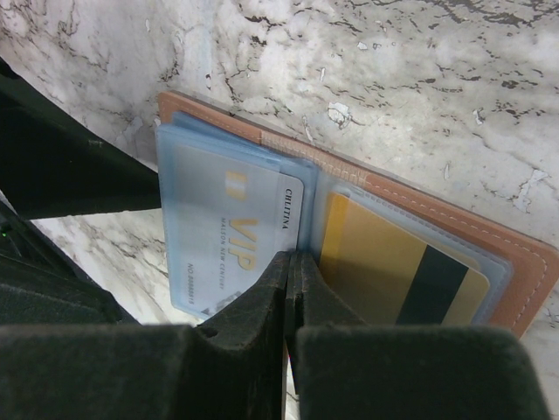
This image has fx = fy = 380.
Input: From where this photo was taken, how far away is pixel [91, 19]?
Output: Maybe 19.1cm.
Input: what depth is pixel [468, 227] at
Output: Maybe 10.3cm.
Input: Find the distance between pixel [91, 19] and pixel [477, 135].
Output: Estimated: 18.7cm.
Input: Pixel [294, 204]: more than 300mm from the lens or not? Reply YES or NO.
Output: NO.
